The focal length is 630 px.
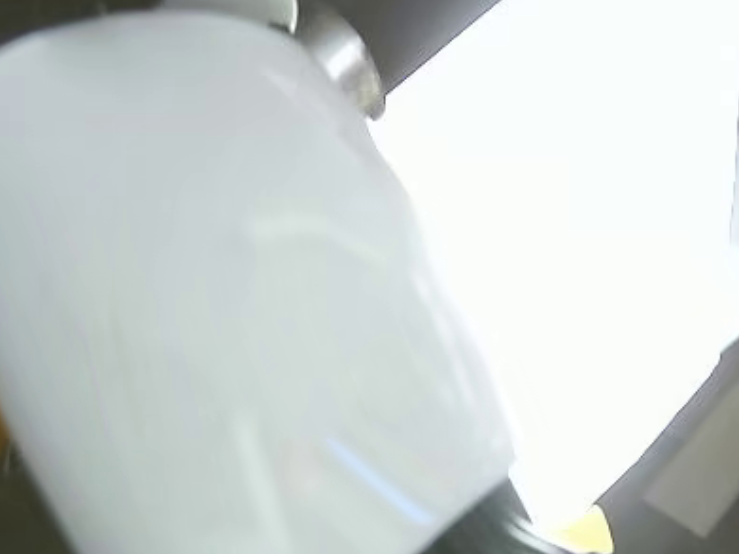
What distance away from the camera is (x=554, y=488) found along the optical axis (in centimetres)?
65.9

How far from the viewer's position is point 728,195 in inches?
23.42

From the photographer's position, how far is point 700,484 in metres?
1.87

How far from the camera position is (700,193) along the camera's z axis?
22.48 inches

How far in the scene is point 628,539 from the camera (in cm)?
193.8

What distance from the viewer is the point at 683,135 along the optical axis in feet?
1.71

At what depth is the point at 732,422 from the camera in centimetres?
194.0
